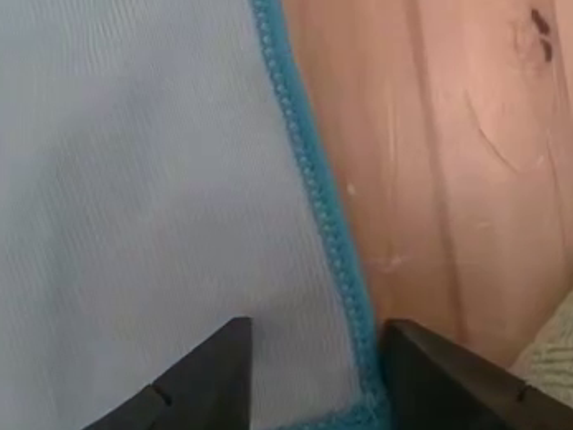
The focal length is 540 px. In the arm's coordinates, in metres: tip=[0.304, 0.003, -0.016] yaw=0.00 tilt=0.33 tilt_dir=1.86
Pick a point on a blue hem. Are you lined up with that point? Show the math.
Blue hem: at (357, 425)
Where the gripper would land: (320, 337)
Gap right in the picture ≈ 0.007 m
Gap up in the picture ≈ -0.017 m
Picture right, in the arm's axes = (cos(yaw), sin(yaw)) = (cos(0.00), sin(0.00)) = (1.000, 0.000)
Picture up, in the arm's axes = (-sin(yaw), cos(yaw)) = (0.000, 1.000)
Move = gap right · picture right + gap up · picture up = 0.007 · (1.000, 0.000) + (-0.017) · (0.000, 1.000) = (0.007, -0.017) m
Goal = tip + move = (0.304, 0.003) + (0.007, -0.017) = (0.311, -0.014) m
Length of the move = √(0.007² + (-0.017)²) = 0.018 m
Lined up (within 0.02 m)? 0.018 < 0.02, so yes
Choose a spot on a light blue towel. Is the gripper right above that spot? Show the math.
Light blue towel: at (38, 194)
Where the gripper would land: (320, 337)
Gap right in the picture ≈ -0.058 m
Gap up in the picture ≈ 0.030 m
Picture right, in the arm's axes = (cos(yaw), sin(yaw)) = (cos(0.00), sin(0.00)) = (1.000, 0.000)
Picture up, in the arm's axes = (-sin(yaw), cos(yaw)) = (0.000, 1.000)
Move = gap right · picture right + gap up · picture up = -0.058 · (1.000, 0.000) + 0.030 · (0.000, 1.000) = (-0.058, 0.030) m
Goal = tip + move = (0.304, 0.003) + (-0.058, 0.030) = (0.246, 0.033) m
Length of the move = √((-0.058)² + 0.030²) = 0.065 m
Lined up (within 0.02 m)? 0.065 ≥ 0.02, so no
